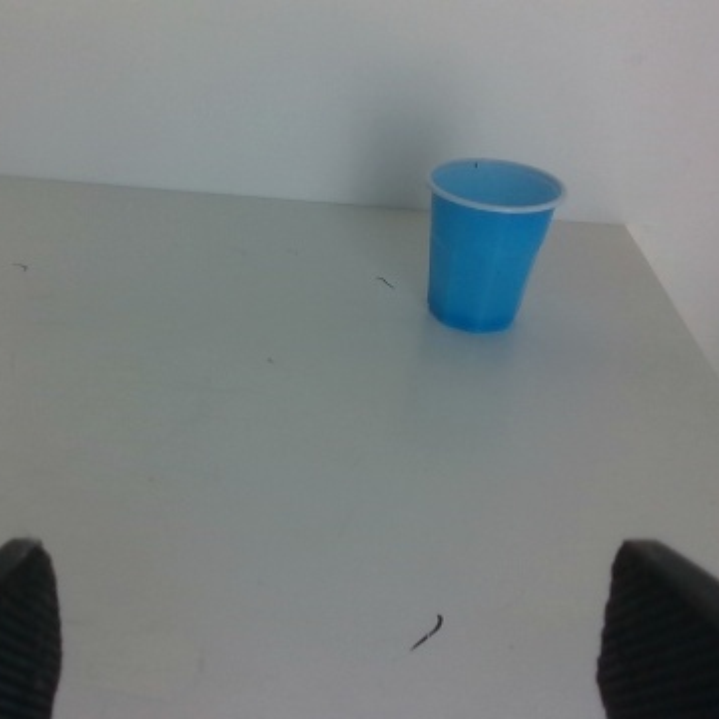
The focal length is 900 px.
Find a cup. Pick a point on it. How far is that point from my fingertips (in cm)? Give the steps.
Where the fingertips would meet: pixel (332, 607), depth ≈ 11.9 cm
Cup: pixel (490, 246), depth ≈ 45.2 cm
Ahead = object depth − fingertip depth = 45.2 − 11.9 = 33.3 cm
Right of the fingertips ≈ 10.0 cm
Down from the fingertips ≈ -9.1 cm
Straight-line distance = √(ahead² + right² + down²) = √(33.3² + 10.0² + (-9.1)²) = 35.9 cm
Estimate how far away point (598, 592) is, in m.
0.33
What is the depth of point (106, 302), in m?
0.50
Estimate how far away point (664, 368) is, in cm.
47.2
